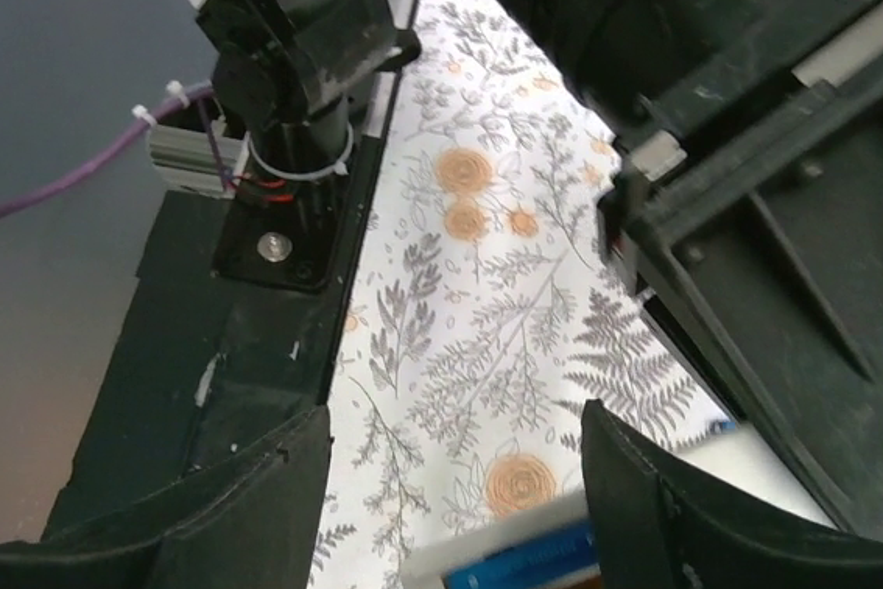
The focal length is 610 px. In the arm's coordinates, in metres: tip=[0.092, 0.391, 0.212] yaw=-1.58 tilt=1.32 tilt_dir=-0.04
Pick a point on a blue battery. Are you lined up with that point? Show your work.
Blue battery: pixel (531, 564)
Spot straight below the gripper: (414, 535)
Offset right in the image: about 0.019 m
Offset up in the image: about -0.032 m
Image right, in the arm's axes = (cos(yaw), sin(yaw)) = (cos(-1.58), sin(-1.58)) = (-0.009, -1.000)
Image up, in the arm's axes = (-sin(yaw), cos(yaw)) = (1.000, -0.009)
Move = offset right * image right + offset up * image up = 0.019 * (-0.009, -1.000) + (-0.032) * (1.000, -0.009) = (-0.032, -0.019) m
Target = tip + move = (0.092, 0.391) + (-0.032, -0.019) = (0.060, 0.372) m
Distance to move = sqrt((-0.032)^2 + (-0.019)^2) = 0.037 m
Lined up (within 0.02 m)? 0.037 >= 0.02, so no
